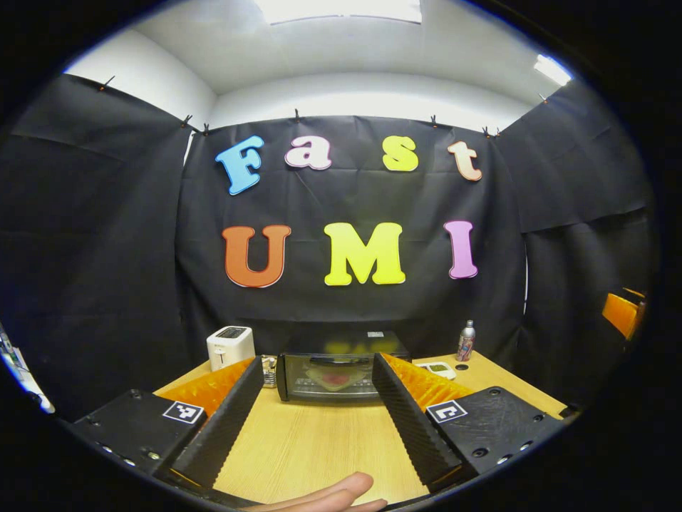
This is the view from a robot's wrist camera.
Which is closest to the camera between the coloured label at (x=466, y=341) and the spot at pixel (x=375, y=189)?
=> coloured label at (x=466, y=341)
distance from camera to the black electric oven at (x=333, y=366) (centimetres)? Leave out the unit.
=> 48.6
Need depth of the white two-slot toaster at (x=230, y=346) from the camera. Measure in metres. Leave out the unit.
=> 0.578
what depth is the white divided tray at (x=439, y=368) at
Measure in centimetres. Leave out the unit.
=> 62.4
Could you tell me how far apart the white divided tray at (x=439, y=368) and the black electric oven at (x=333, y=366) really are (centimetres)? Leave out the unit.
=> 39.4
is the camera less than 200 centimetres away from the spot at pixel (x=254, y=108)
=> yes
